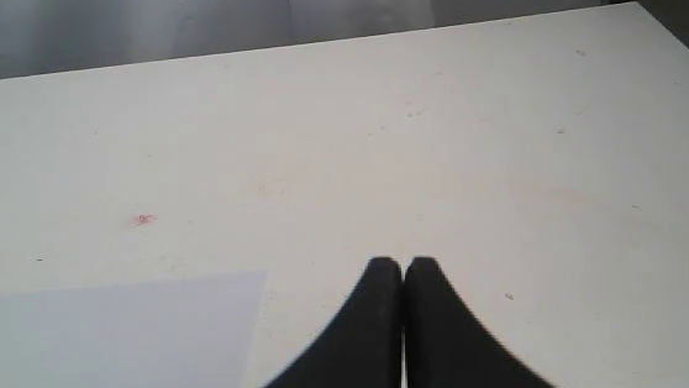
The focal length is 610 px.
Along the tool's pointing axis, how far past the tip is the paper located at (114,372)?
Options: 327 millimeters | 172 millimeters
172 millimeters
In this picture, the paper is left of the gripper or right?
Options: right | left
left
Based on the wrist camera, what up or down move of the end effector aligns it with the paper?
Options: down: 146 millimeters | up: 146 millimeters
down: 146 millimeters
